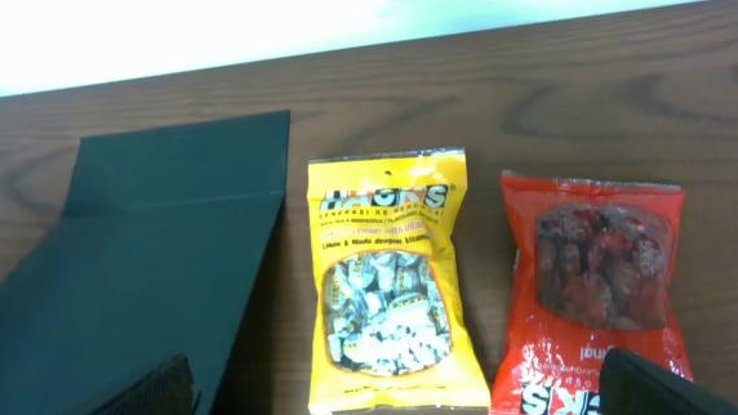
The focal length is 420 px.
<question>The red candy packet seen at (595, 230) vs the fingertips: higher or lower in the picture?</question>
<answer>higher</answer>
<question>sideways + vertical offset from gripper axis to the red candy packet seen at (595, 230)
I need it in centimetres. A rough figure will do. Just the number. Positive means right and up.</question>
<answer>(12, -3)</answer>
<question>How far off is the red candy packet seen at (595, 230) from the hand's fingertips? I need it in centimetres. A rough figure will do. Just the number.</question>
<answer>20</answer>
